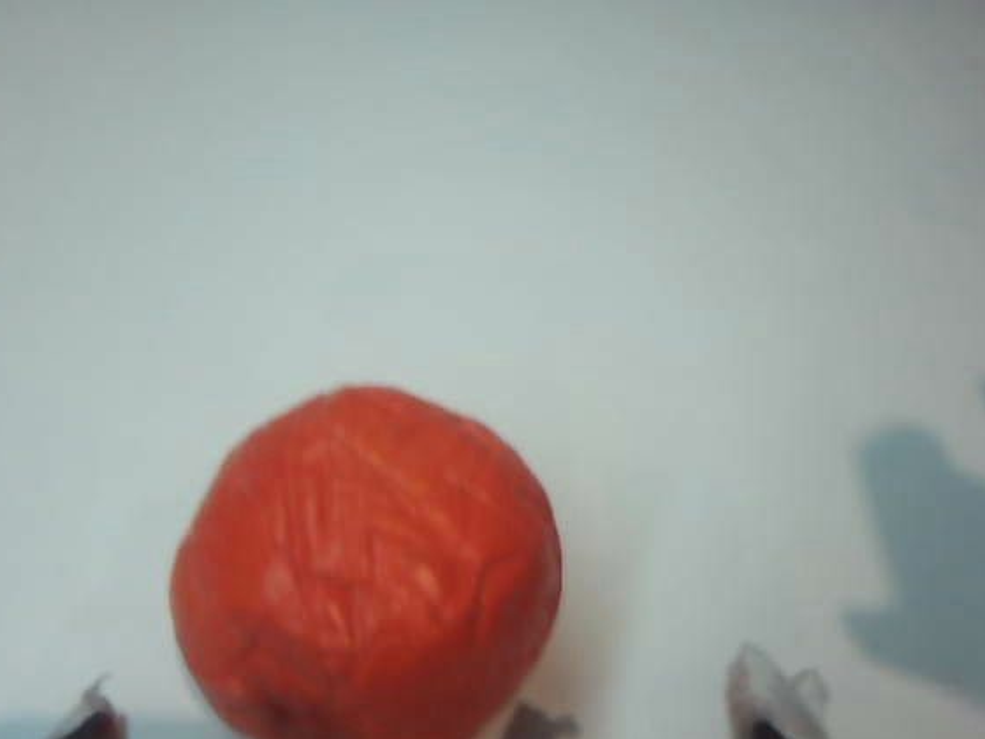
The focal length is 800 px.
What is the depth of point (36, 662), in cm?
16.8
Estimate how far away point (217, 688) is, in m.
0.132
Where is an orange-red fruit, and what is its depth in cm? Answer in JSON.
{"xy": [366, 572], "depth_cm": 12.5}
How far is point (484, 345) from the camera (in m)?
0.255
